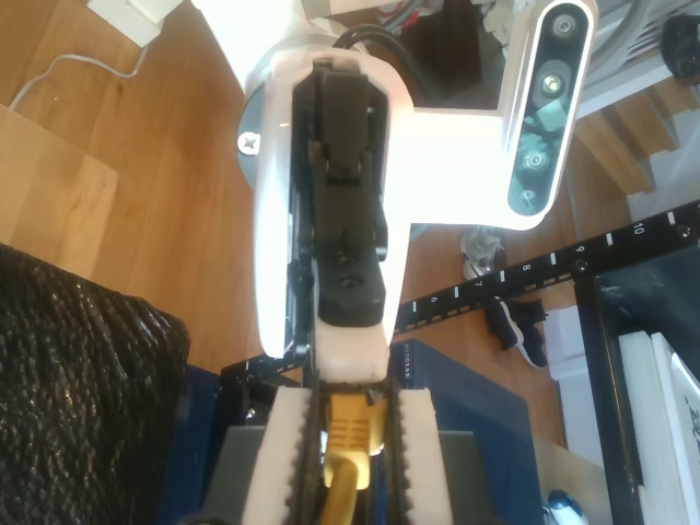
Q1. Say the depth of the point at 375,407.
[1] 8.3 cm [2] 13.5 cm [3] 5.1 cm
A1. [2] 13.5 cm

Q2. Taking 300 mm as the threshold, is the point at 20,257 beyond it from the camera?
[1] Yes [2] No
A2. [1] Yes

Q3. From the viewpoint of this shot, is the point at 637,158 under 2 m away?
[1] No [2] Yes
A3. [1] No

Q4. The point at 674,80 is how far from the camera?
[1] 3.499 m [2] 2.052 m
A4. [1] 3.499 m

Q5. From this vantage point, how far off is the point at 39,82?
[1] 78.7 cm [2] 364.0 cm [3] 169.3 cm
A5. [3] 169.3 cm

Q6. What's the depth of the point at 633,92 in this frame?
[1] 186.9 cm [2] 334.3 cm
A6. [2] 334.3 cm

